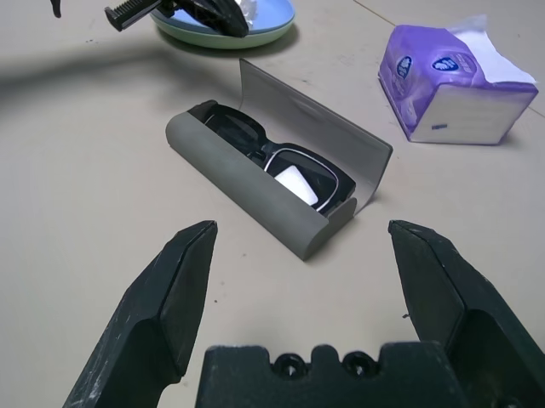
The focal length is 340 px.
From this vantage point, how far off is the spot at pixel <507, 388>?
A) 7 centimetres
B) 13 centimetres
A

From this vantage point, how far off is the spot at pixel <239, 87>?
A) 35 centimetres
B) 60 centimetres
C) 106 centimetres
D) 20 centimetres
A

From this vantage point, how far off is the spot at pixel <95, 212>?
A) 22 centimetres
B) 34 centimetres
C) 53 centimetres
A

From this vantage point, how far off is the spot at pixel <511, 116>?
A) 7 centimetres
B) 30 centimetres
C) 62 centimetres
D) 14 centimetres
B

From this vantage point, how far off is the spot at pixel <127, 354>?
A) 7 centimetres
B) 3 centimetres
A

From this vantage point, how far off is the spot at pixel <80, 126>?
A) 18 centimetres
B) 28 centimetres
B

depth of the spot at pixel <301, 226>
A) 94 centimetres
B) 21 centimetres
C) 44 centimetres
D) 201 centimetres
B

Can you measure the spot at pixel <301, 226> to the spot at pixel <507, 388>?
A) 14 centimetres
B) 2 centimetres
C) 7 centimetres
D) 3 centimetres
A

